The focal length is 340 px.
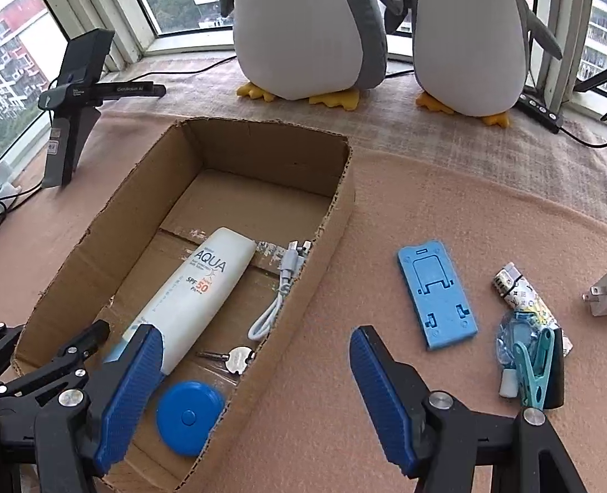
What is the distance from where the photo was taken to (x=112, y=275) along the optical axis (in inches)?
10.13

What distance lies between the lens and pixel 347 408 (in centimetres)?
19.7

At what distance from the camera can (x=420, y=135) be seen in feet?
1.02

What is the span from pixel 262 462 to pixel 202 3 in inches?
24.48

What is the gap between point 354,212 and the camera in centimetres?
27.3

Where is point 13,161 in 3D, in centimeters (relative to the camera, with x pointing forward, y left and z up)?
(41.8, 48.8, 14.7)

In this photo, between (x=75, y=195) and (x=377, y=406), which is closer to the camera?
(x=377, y=406)

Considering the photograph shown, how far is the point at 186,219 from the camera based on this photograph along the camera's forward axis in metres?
0.29

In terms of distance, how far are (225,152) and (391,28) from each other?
21.4 cm

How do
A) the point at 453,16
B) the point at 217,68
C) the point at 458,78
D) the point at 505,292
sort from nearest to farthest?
the point at 505,292 → the point at 453,16 → the point at 458,78 → the point at 217,68

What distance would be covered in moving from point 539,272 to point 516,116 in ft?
0.63

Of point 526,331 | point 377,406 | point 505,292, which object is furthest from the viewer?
point 505,292

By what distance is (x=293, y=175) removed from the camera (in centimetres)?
27.9

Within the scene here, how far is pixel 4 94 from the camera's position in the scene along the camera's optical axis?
38.5cm

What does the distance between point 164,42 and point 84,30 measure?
16.5 cm

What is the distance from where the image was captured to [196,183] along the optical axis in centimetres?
31.1

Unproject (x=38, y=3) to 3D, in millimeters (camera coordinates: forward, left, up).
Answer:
(360, 459, 450)

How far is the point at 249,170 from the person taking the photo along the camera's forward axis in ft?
0.98

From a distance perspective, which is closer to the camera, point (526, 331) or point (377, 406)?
point (377, 406)

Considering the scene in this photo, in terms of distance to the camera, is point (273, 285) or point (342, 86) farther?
point (342, 86)

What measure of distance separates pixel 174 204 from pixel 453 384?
275 millimetres

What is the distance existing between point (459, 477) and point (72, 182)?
47.9 centimetres

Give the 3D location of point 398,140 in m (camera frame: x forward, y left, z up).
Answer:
(0.311, -0.093, 0.100)
